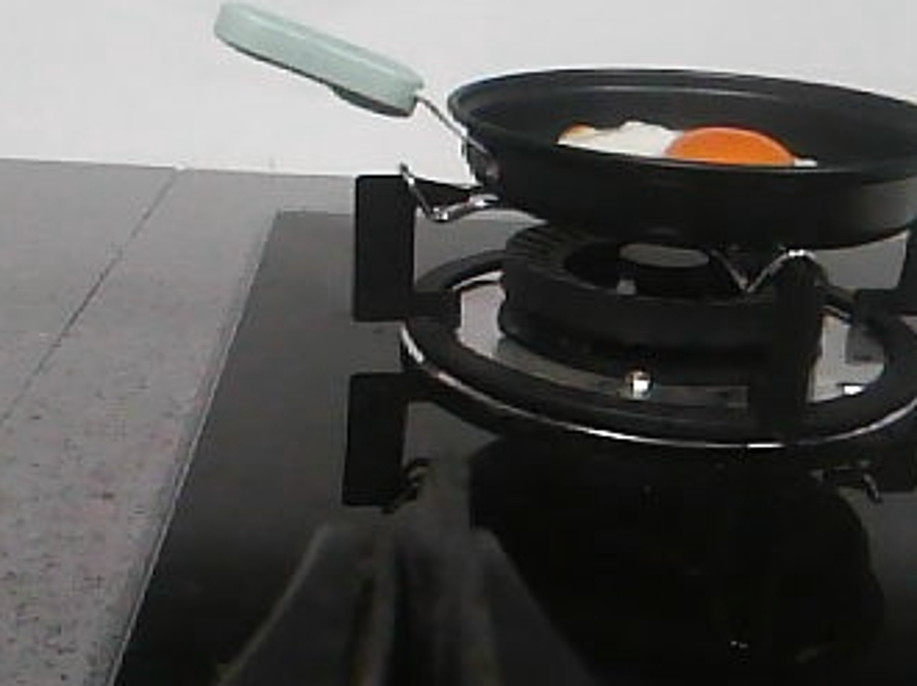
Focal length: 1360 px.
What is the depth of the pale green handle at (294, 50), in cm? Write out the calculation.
Physical size ≈ 6.7 cm
Edges: (218, 20), (427, 103)
Size in pixels = √((427 - 218)² + (103 - 20)²) = 225 px
Distance from the camera = focal length · physical size / size in pixels = 1360 · 6.7 / 225 = 40.5 cm
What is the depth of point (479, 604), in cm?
10.3
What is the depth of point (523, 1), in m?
0.71
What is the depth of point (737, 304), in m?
0.41
